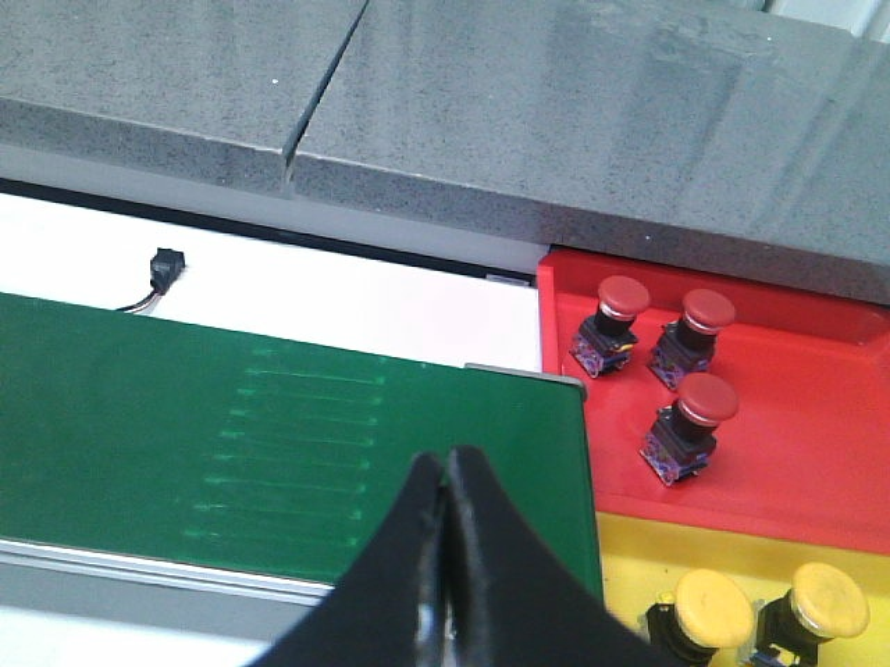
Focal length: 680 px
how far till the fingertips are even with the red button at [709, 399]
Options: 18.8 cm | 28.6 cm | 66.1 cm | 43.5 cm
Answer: 28.6 cm
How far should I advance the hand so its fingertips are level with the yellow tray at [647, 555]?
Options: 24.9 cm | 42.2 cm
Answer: 24.9 cm
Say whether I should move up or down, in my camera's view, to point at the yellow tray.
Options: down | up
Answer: down
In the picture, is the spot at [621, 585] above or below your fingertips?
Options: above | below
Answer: below
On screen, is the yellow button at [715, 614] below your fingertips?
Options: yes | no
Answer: yes
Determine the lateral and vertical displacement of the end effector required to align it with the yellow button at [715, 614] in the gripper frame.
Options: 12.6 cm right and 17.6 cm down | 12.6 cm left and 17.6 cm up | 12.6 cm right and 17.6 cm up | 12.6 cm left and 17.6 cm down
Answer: 12.6 cm right and 17.6 cm down
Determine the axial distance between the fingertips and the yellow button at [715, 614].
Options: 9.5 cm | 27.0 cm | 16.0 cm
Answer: 16.0 cm
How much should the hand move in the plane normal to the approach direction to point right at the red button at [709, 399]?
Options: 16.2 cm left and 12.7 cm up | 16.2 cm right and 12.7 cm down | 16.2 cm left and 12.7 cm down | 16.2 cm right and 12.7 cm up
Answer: 16.2 cm right and 12.7 cm down
